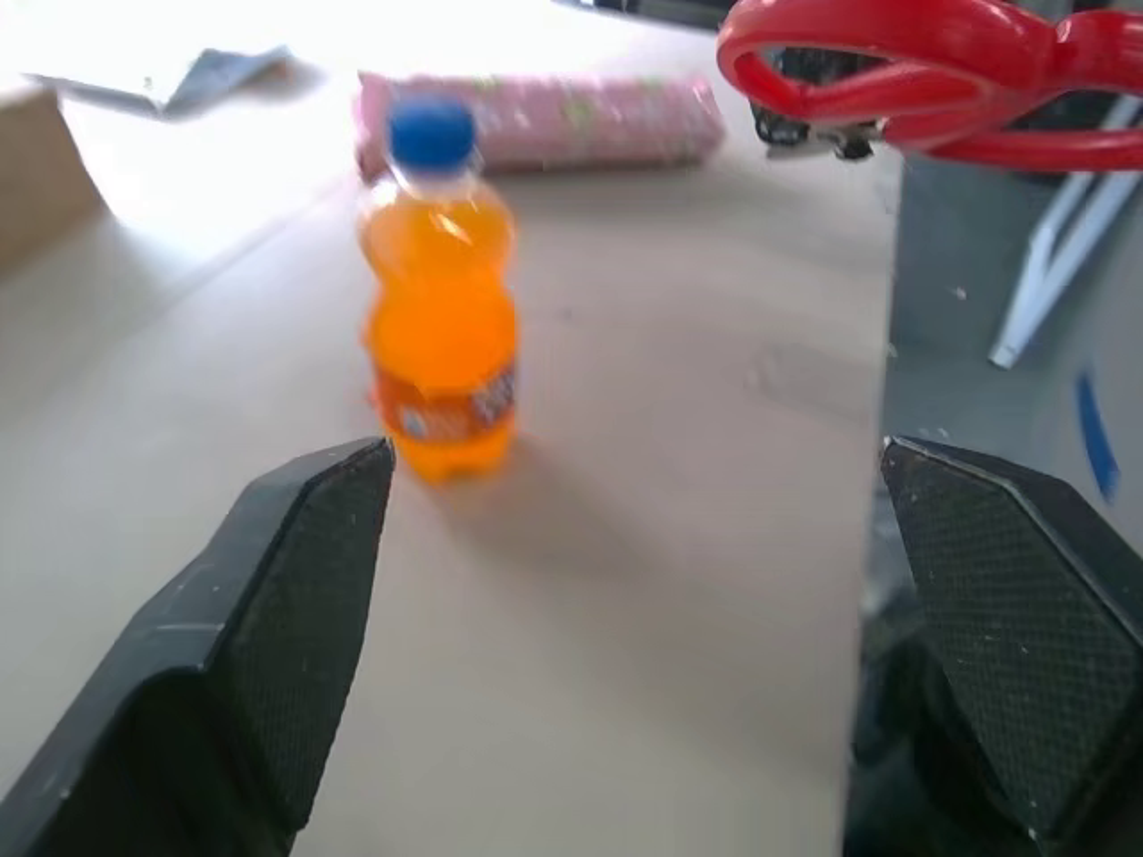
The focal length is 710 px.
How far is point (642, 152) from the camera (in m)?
0.52
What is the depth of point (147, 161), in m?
0.50
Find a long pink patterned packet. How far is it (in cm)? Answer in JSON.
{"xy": [538, 124], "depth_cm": 48.5}
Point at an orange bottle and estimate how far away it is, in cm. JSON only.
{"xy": [434, 224], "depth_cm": 23.2}
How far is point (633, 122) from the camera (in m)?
0.50
